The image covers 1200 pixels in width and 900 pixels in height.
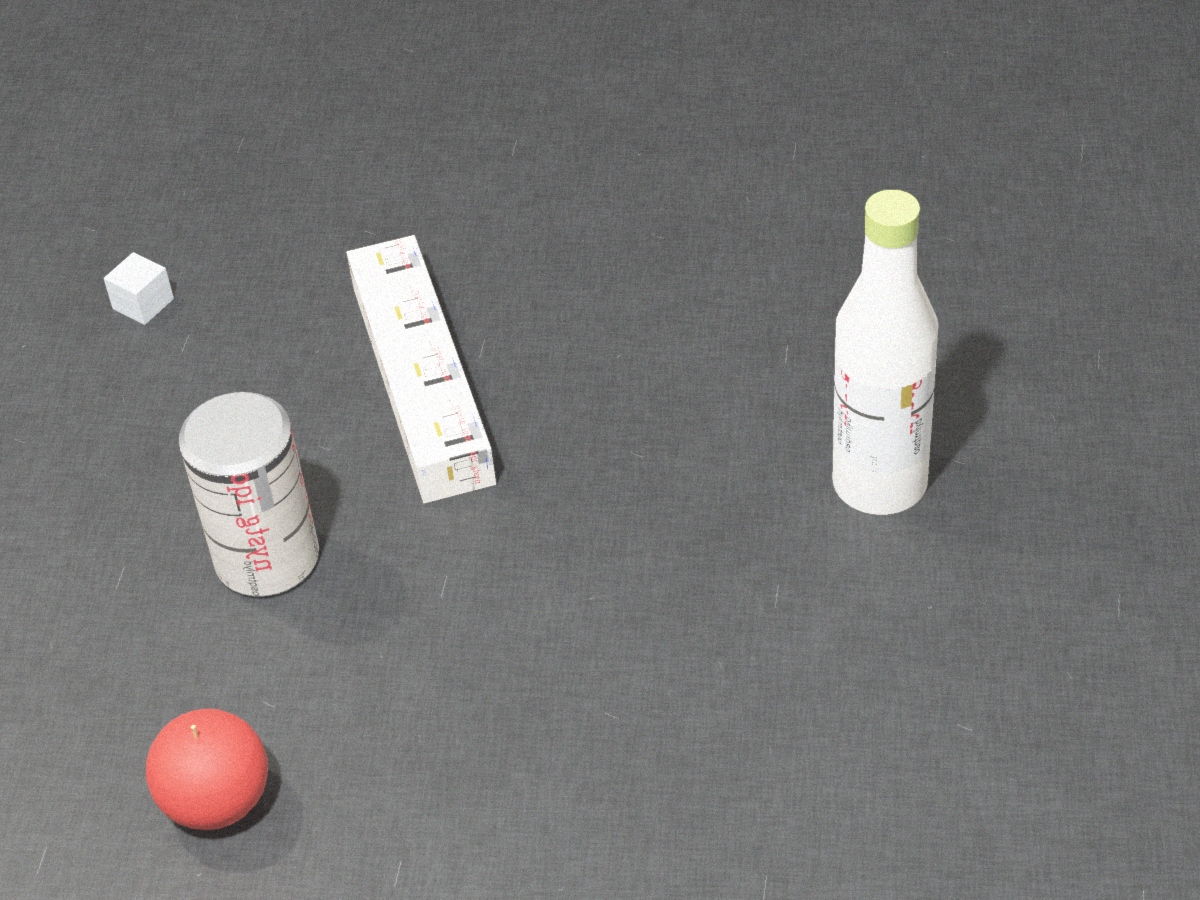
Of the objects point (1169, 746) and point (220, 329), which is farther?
point (220, 329)

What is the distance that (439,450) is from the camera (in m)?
1.473

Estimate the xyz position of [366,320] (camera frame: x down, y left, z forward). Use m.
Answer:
(-0.087, 0.158, 1.579)

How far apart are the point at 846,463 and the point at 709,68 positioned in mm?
441

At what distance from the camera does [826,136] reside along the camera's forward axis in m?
1.705

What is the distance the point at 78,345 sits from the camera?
1606 mm

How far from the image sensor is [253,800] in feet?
4.319

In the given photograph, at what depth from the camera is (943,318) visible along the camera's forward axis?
157.4 cm

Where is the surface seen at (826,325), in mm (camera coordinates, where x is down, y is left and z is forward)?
(-84, -153, 1576)

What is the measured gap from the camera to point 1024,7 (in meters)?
1.790

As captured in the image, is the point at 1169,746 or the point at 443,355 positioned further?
the point at 443,355

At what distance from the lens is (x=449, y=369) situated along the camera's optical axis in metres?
1.519

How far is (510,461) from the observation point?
59.51 inches

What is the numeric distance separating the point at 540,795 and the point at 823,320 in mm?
416

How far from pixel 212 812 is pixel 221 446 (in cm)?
21.5

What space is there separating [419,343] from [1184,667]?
0.528 metres

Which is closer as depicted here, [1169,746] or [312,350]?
[1169,746]
